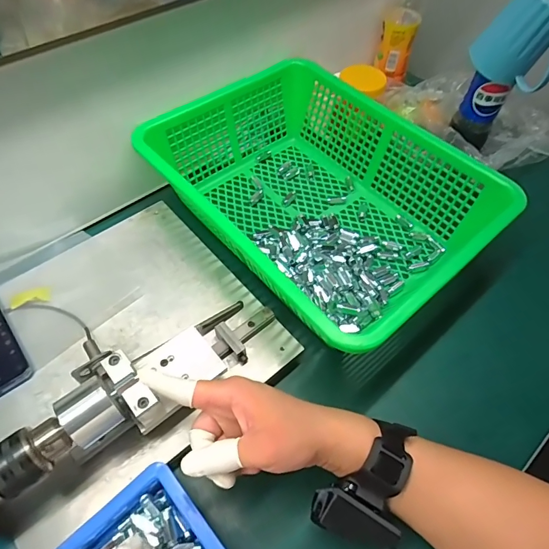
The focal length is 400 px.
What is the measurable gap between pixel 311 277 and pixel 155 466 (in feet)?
0.844

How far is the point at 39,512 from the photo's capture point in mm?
348

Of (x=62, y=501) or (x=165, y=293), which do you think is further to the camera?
(x=165, y=293)

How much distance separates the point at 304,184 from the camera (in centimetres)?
62.4

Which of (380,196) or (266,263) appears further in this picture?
(380,196)

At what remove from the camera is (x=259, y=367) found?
42.9 cm

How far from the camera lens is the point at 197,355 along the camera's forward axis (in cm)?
39.6

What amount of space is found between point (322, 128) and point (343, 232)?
18.9 cm

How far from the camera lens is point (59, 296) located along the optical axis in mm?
466

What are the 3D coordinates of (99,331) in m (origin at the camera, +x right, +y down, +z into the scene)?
(-0.193, 0.062, 0.444)

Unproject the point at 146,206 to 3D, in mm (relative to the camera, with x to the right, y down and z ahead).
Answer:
(-179, -95, 563)

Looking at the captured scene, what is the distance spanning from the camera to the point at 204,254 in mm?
513

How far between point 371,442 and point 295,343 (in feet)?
0.465

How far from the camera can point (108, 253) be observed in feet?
1.668

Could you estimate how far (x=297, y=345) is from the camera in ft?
1.447

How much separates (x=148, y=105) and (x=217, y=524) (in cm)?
58.5

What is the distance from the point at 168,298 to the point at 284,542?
0.273m

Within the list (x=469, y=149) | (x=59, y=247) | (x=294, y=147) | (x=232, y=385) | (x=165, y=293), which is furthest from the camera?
(x=294, y=147)

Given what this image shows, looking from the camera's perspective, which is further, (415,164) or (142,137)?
(415,164)

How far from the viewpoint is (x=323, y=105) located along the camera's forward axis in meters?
0.617

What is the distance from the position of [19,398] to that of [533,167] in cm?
77.9

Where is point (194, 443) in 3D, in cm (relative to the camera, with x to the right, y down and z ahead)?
(-6.6, 14.1, 33.5)

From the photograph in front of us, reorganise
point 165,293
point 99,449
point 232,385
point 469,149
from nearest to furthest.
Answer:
1. point 232,385
2. point 99,449
3. point 165,293
4. point 469,149
